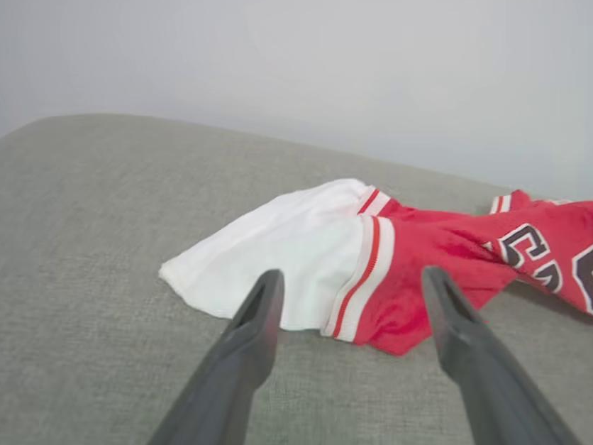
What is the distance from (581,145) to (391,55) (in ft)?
0.980

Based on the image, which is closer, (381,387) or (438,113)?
(381,387)

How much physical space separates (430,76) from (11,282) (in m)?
0.437

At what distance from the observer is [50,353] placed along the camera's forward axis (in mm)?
197

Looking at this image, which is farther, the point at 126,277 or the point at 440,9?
the point at 440,9

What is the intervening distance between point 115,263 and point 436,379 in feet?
0.682

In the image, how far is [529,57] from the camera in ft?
1.233

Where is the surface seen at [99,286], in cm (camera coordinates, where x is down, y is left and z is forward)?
(3.8, 11.6, 22.9)

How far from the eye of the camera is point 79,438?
16.7 cm

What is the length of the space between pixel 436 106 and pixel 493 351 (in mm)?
434

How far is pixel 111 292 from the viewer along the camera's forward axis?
0.225m

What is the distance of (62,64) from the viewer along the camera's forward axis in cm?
49.4

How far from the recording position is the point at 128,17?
1.437ft

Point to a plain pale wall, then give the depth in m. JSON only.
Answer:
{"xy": [357, 65], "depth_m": 0.423}

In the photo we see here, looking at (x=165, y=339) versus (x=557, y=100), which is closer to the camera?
(x=165, y=339)

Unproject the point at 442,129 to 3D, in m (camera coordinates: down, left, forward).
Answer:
(-0.127, -0.196, 0.453)

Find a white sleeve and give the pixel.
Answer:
(272, 257)

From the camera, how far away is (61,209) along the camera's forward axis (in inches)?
11.10

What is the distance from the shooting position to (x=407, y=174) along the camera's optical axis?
0.351 meters
